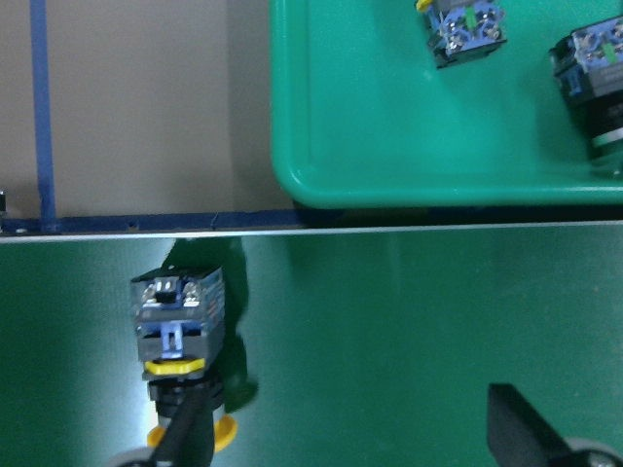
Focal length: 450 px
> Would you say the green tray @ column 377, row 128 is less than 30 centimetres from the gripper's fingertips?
Yep
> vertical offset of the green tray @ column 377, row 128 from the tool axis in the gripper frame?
10.8 centimetres up
